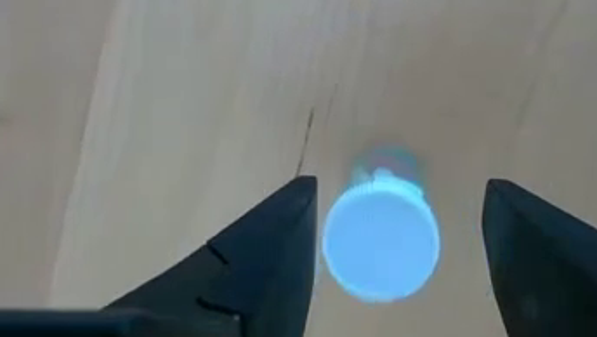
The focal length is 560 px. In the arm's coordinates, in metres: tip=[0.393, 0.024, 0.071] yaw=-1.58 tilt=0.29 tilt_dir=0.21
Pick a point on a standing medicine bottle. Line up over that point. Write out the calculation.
Standing medicine bottle: at (382, 238)
Where the gripper would land: (403, 195)
Offset right in the image ≈ -0.005 m
Offset up in the image ≈ -0.010 m
Image right, in the arm's axes = (cos(yaw), sin(yaw)) = (cos(-1.58), sin(-1.58)) = (-0.009, -1.000)
Image up, in the arm's axes = (-sin(yaw), cos(yaw)) = (1.000, -0.009)
Move = offset right · image right + offset up · image up = -0.005 · (-0.009, -1.000) + (-0.010) · (1.000, -0.009) = (-0.010, 0.005) m
Goal = tip + move = (0.393, 0.024) + (-0.010, 0.005) = (0.383, 0.029) m
Distance to move = √((-0.010)² + 0.005²) = 0.011 m
Lined up before the move (within 0.02 m)? 0.011 < 0.02, so yes
